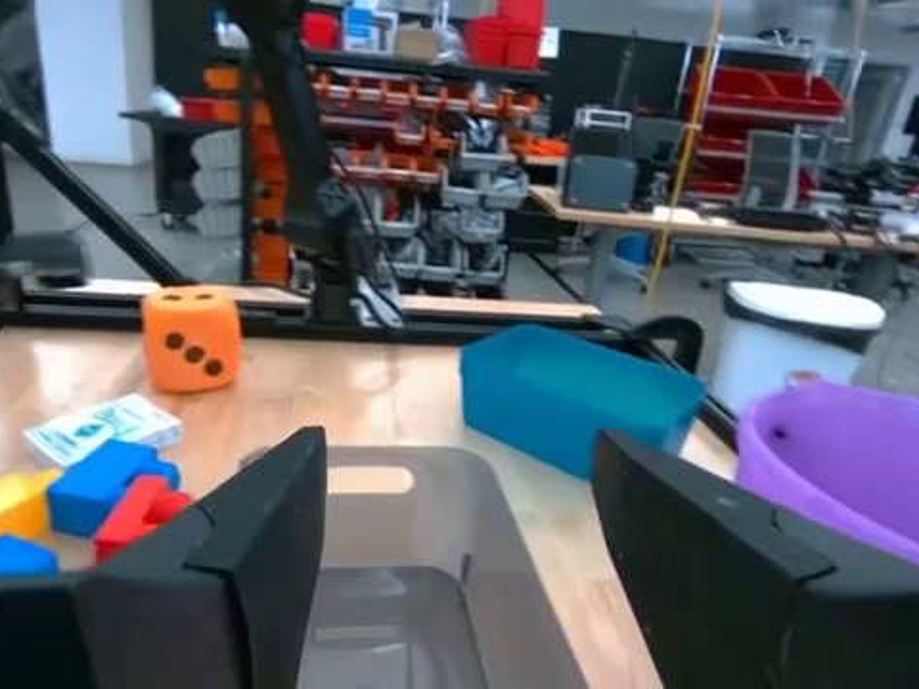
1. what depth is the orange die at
~0.543 metres
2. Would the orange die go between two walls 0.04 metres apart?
no
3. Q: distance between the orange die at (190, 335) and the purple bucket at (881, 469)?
~0.507 metres
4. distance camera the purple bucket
~0.348 metres
